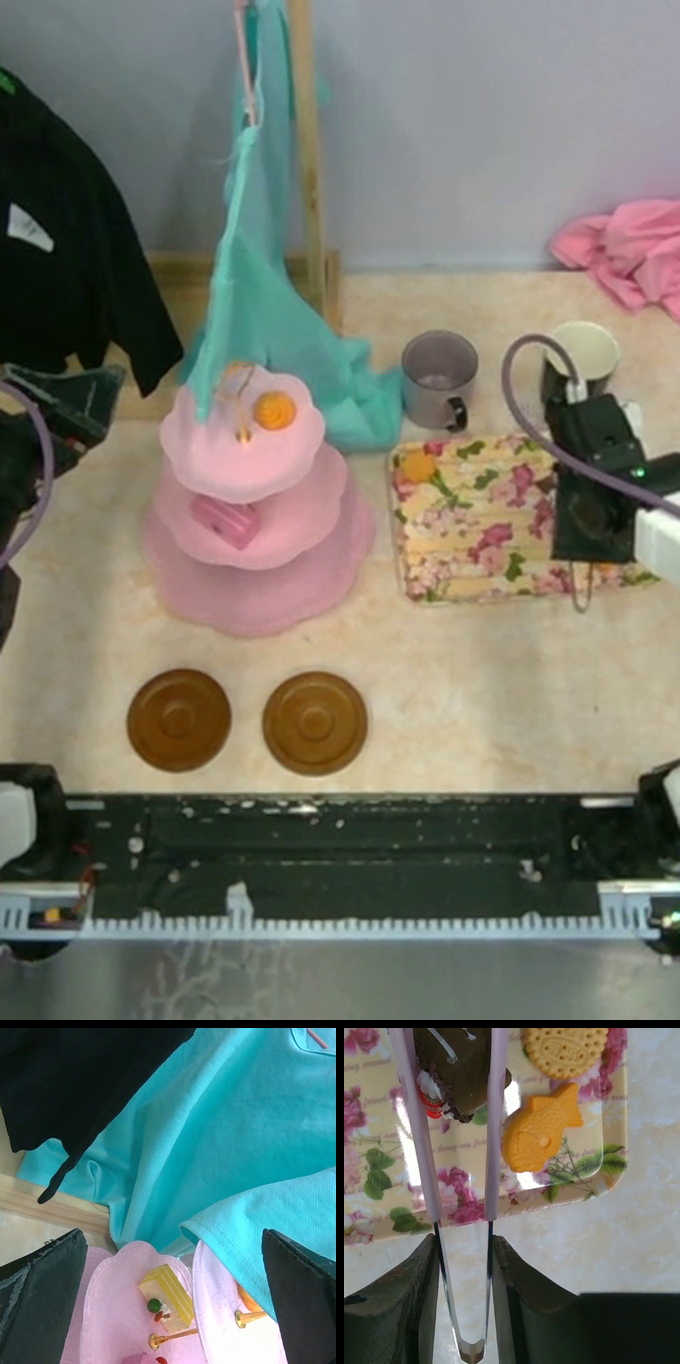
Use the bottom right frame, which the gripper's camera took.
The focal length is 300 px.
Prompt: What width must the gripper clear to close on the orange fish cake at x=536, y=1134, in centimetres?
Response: Around 3.4 centimetres

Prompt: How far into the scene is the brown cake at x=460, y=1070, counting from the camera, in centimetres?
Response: Around 11.8 centimetres

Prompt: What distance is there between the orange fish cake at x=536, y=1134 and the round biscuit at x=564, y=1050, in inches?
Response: Around 2.0 inches

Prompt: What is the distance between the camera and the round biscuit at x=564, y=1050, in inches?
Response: Around 6.9 inches

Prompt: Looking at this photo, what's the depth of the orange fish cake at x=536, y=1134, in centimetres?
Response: Around 18.5 centimetres

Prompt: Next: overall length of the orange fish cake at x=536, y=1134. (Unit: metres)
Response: Around 0.063 metres

